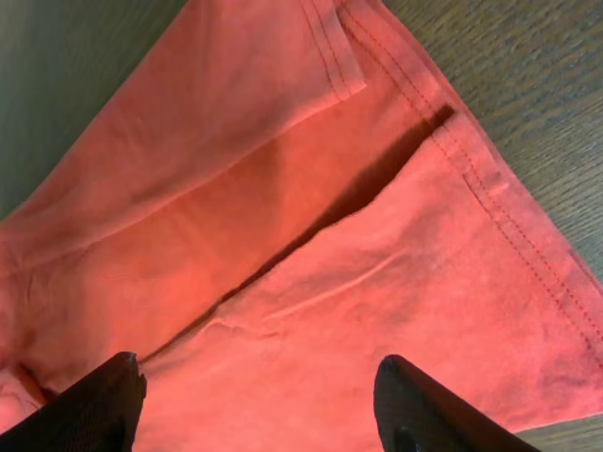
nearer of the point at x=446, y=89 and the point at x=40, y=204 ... the point at x=446, y=89
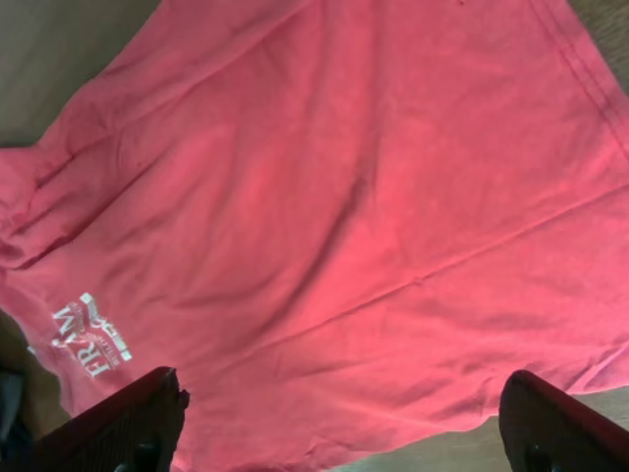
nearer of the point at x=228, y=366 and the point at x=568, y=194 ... the point at x=568, y=194
